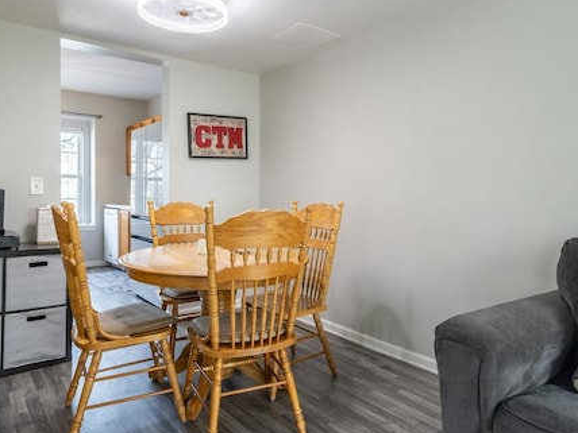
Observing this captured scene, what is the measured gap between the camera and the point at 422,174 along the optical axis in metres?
2.72

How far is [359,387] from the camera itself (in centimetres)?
246

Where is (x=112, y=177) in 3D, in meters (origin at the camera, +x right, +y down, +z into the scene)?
(-2.54, -0.57, 6.24)

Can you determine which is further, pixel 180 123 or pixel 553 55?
pixel 180 123

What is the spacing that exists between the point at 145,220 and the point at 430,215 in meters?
3.16

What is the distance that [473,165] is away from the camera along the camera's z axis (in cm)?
244

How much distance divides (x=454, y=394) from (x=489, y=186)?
1.32 meters

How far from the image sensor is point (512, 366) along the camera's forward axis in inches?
55.0

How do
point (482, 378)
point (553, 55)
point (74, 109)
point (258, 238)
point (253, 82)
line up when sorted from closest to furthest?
point (482, 378) < point (258, 238) < point (553, 55) < point (253, 82) < point (74, 109)

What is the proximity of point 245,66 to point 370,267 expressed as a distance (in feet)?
7.05

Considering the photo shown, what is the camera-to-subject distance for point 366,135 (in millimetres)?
3086

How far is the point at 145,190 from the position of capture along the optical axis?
5.61 metres

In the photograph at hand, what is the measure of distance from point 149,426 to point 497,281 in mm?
1930

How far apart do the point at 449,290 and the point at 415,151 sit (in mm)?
895

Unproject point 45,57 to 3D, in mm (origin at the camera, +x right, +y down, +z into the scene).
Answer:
(-1714, -1123, 3040)

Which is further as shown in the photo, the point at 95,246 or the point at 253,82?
the point at 95,246

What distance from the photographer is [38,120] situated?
3040mm

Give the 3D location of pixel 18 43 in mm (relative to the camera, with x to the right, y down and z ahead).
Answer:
(-1843, -1180, 2945)

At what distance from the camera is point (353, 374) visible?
2645 mm

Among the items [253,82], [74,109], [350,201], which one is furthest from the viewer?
[74,109]

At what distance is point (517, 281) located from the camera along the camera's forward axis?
88.9 inches

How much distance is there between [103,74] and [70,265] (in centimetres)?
382

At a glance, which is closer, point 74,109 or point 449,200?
point 449,200
